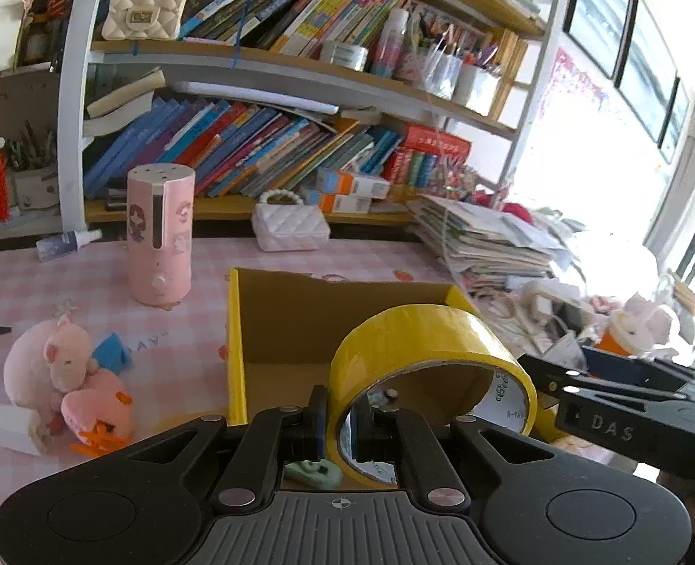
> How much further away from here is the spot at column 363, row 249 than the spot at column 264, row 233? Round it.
around 0.13 m
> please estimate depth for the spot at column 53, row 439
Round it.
around 0.21 m
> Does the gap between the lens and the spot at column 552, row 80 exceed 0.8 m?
yes
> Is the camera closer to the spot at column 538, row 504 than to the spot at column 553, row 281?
yes
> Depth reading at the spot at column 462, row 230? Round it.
around 0.62 m
